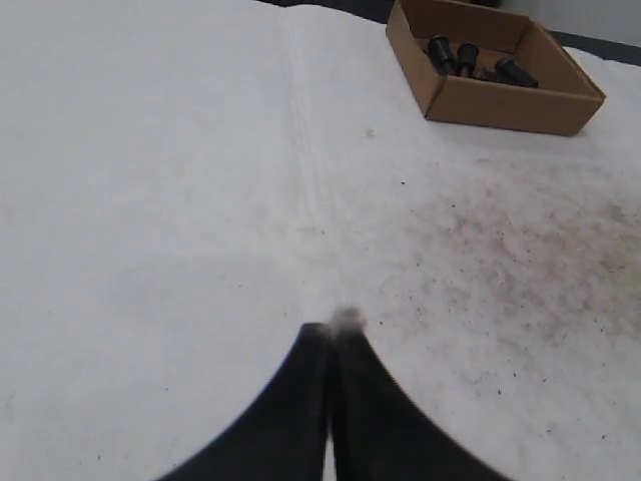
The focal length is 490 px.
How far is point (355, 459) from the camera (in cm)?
6.6
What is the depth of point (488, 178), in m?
0.37
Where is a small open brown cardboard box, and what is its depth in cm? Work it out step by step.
Position in the image: (500, 105)
Opposite edges: (394, 53), (587, 75)
Size in the image = sqrt((587 - 394)**2 + (75 - 53)**2) = 194 px
Real size ~ 17.7 cm
Distance from the camera = focal length * real size / size in the image = 490 * 17.7 / 194 = 44.7 cm
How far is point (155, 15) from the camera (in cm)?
41.7
